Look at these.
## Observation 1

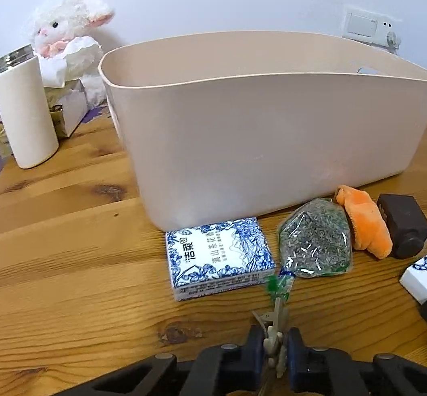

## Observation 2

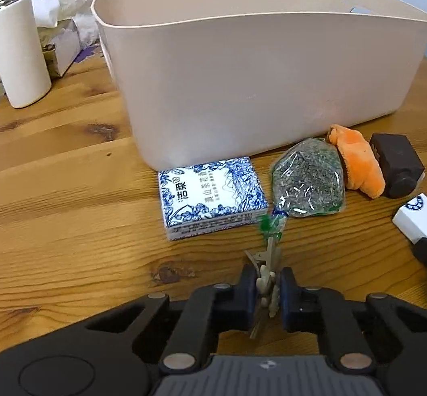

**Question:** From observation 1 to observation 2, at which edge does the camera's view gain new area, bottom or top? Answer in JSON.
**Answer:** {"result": "bottom"}

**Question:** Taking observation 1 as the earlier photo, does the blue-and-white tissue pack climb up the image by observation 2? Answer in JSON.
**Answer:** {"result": "yes"}

